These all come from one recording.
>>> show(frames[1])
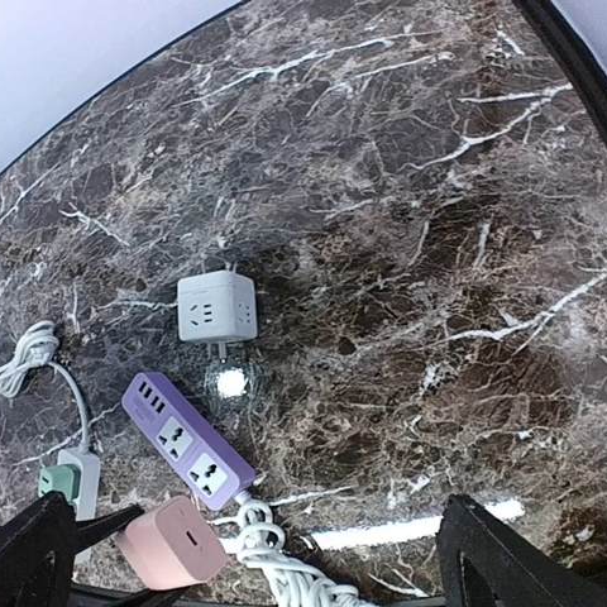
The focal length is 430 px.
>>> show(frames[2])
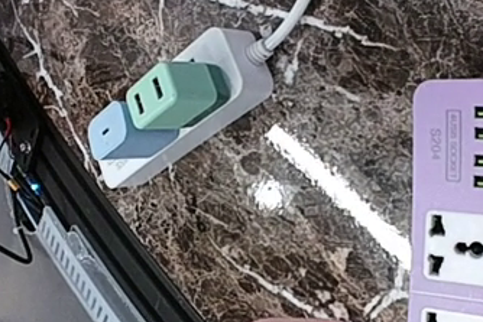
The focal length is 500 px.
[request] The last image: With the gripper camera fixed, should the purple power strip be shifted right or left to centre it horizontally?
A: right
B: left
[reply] B: left
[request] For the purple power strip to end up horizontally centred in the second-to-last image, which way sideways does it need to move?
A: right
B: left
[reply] A: right
